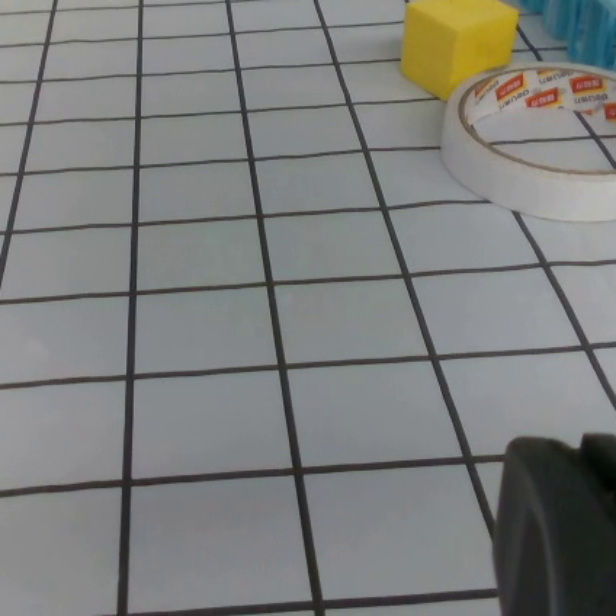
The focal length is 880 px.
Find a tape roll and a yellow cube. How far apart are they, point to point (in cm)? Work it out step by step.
Tape roll: pixel (557, 137), depth ~ 39.1 cm
Yellow cube: pixel (461, 41), depth ~ 39.6 cm
Gap in the image plane ~ 6.0 cm
Depth gap = 39.6 - 39.1 = 0.5 cm
Distance = sqrt(gap in the image plane**2 + depth gap**2) = sqrt(6.0**2 + 0.5**2) = 6.0 cm
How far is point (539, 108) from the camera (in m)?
0.409
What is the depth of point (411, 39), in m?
0.423
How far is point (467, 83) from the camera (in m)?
0.392
